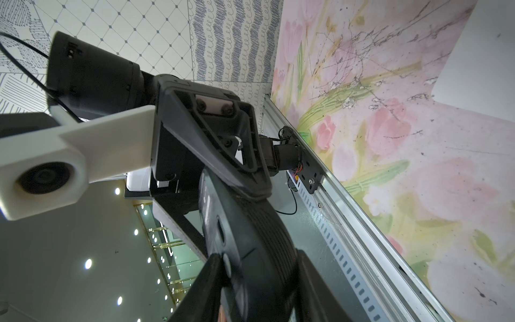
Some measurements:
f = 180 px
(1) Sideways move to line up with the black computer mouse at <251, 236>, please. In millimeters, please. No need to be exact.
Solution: Left: 2 millimetres.
